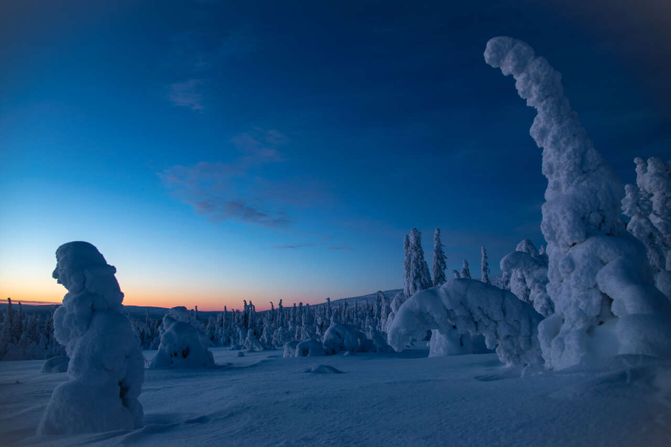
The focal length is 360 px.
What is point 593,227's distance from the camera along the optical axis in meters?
8.32

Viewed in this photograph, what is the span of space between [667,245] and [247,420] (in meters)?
15.9

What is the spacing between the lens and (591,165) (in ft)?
28.1

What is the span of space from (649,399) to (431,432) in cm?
263

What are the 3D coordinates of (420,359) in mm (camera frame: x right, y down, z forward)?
(4788, 7723, 20250)

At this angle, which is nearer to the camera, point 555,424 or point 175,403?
point 555,424

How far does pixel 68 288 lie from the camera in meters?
8.72

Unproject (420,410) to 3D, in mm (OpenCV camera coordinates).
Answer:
(1356, 2975, 5699)

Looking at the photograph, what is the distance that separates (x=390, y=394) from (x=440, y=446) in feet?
10.7

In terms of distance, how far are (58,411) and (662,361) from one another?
10652mm

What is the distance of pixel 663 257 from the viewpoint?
1334 cm

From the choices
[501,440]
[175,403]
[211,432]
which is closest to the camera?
[501,440]

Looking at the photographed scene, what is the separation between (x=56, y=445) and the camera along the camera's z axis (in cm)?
623

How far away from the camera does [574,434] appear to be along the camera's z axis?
391 centimetres

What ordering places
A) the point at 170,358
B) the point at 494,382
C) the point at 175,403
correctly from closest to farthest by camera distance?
the point at 494,382 < the point at 175,403 < the point at 170,358

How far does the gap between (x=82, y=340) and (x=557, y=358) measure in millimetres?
10618

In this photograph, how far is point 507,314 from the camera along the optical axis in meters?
10.8

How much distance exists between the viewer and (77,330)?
8281 millimetres

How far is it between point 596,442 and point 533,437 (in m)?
0.58

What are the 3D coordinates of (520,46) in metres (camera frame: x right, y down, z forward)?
(4.93, -4.71, 9.52)

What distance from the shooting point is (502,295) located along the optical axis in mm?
10938

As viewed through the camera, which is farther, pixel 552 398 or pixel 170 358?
pixel 170 358

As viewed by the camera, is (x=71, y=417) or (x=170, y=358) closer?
(x=71, y=417)
